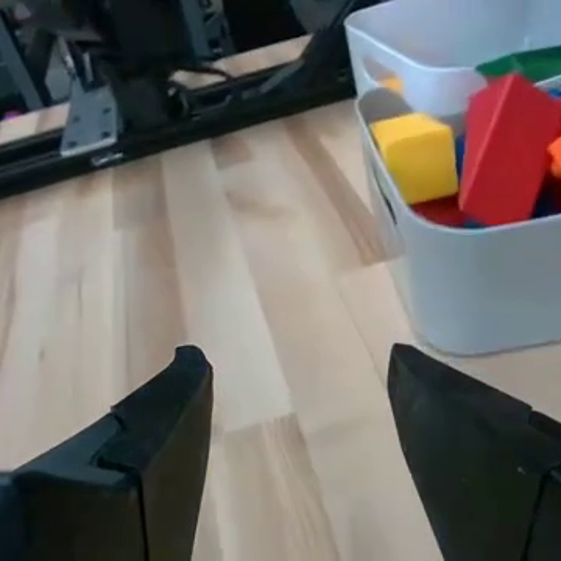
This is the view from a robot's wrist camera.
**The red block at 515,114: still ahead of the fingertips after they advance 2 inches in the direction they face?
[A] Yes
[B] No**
[A]

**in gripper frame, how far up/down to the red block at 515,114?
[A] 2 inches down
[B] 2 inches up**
[B]

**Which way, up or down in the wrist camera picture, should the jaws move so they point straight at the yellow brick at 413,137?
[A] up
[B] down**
[A]

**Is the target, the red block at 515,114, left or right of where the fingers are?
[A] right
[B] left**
[A]

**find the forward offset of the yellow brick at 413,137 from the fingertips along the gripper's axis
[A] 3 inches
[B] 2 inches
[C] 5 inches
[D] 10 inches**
[C]

